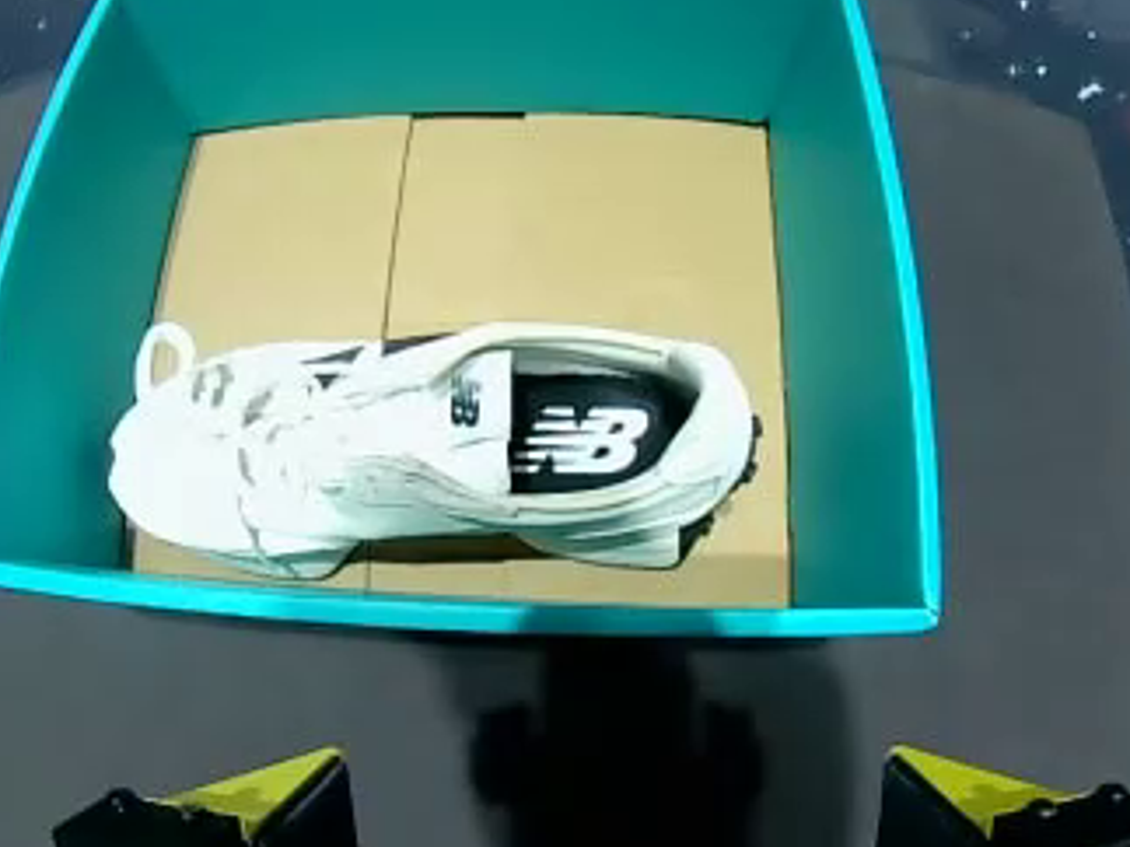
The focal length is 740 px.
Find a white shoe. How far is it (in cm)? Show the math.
Pixel: (428, 446)
Edges: (432, 338), (434, 537)
Span in the image = √((434 - 432)² + (537 - 338)²) = 199 px
Physical span ≈ 7.4 cm
Distance = focal length × physical span / span in the image = 740 × 7.4 / 199 = 27.5 cm
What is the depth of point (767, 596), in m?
0.364
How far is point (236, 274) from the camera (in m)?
0.362
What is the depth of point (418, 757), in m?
0.341
